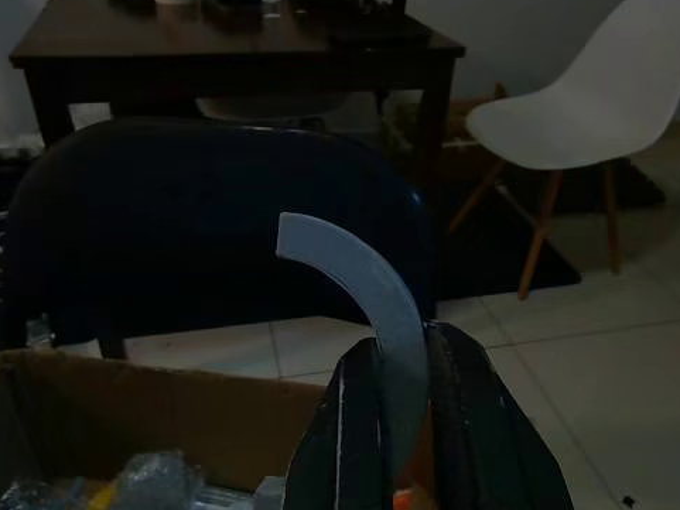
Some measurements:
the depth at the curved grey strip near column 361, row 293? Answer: It's about 98 mm away.
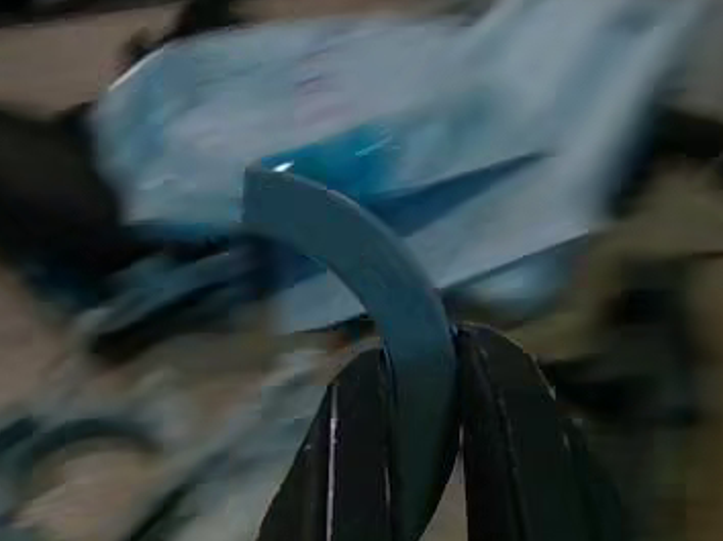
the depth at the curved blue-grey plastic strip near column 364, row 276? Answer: It's about 100 mm away.
